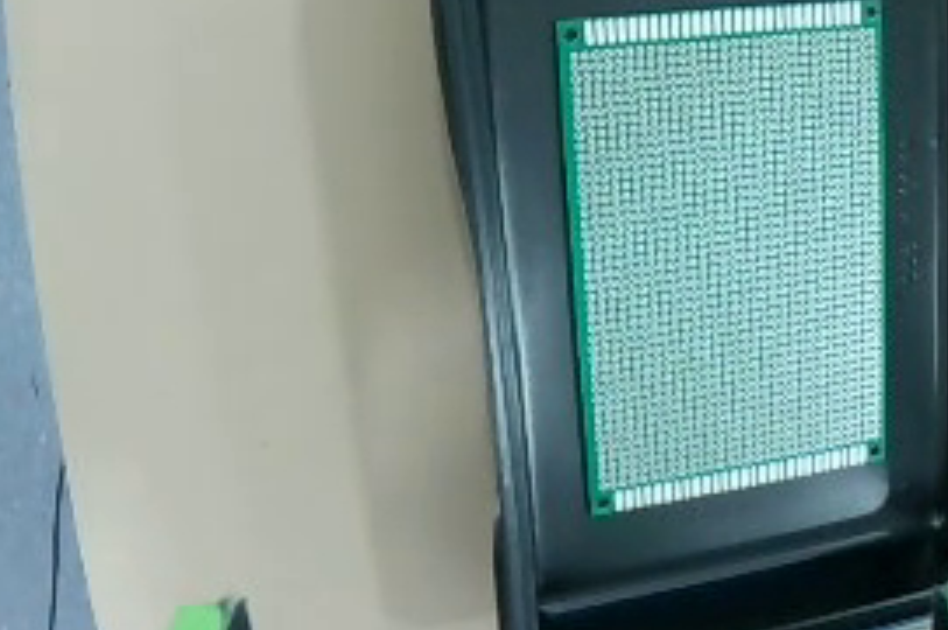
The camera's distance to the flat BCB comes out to 296 mm.
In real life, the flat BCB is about 120 mm long.
